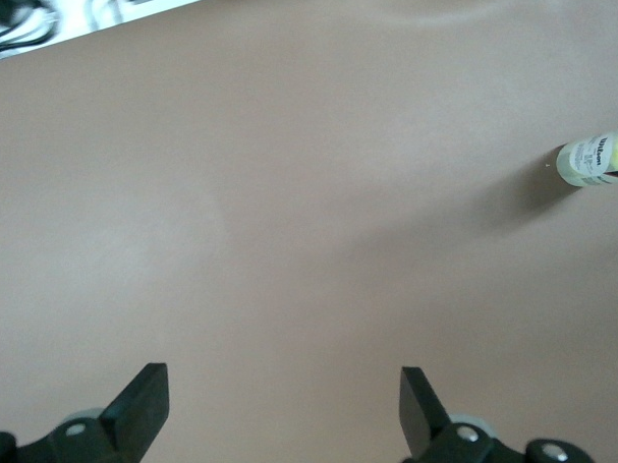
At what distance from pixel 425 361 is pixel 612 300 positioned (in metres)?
0.324

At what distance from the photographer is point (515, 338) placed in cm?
61.3

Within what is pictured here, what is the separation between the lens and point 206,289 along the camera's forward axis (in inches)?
22.28

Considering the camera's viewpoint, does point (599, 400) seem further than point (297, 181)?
Yes

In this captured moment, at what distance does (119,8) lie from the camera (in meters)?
0.540

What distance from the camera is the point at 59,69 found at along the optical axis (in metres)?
0.536

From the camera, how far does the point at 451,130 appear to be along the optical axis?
59.1cm

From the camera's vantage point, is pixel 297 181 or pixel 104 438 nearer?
pixel 104 438

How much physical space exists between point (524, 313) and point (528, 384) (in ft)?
0.375

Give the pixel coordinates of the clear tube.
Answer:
[595,161]

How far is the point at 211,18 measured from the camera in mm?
553

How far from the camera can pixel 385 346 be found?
593 millimetres

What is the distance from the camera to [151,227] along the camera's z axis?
55.5 cm

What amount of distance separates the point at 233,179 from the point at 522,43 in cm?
48.1

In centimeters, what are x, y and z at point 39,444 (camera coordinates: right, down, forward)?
(-7.3, 5.7, 10.4)

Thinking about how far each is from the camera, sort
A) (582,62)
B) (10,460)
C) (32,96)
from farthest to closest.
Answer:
1. (582,62)
2. (32,96)
3. (10,460)

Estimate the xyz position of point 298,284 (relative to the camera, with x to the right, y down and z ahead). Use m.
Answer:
(-0.015, 0.078, 0.578)

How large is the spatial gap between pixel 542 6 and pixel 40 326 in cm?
87.0
